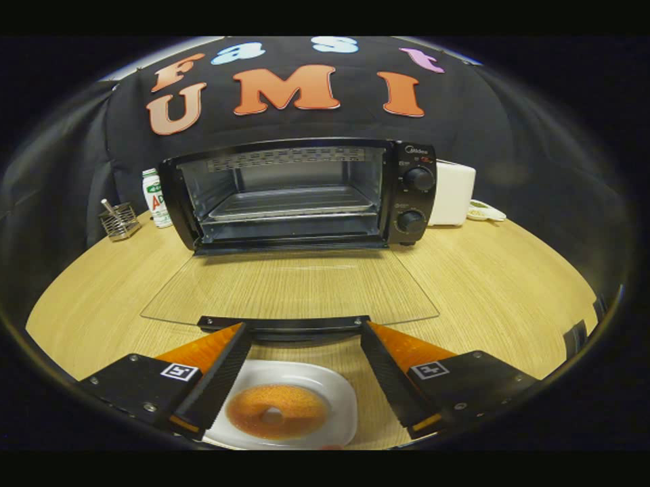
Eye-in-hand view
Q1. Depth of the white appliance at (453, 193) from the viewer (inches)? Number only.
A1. 14.8

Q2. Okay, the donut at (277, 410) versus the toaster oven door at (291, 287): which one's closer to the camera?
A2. donut

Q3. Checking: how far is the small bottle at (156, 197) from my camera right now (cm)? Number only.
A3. 42.1

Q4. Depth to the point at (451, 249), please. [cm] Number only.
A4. 35.8

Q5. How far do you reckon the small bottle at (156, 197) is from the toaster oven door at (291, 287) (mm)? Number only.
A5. 446

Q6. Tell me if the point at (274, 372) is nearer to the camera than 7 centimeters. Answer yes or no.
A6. No.

